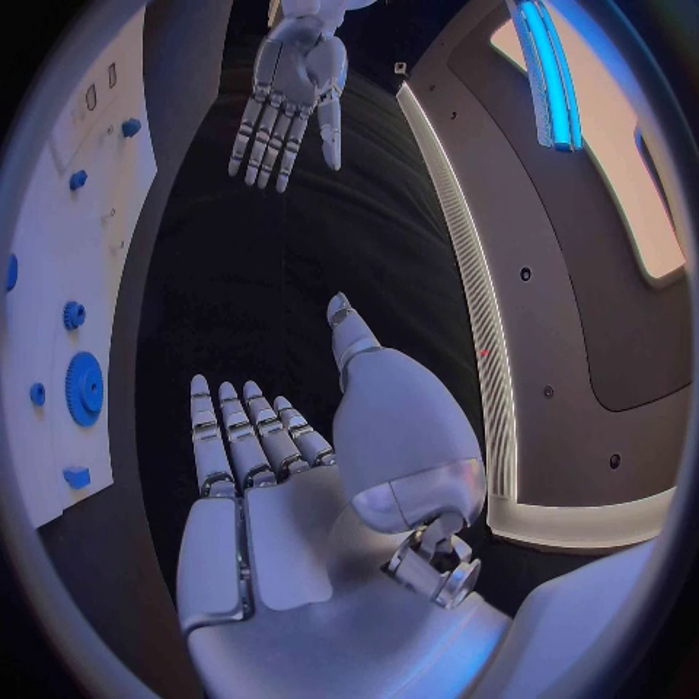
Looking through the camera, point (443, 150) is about 1.249 metres away.
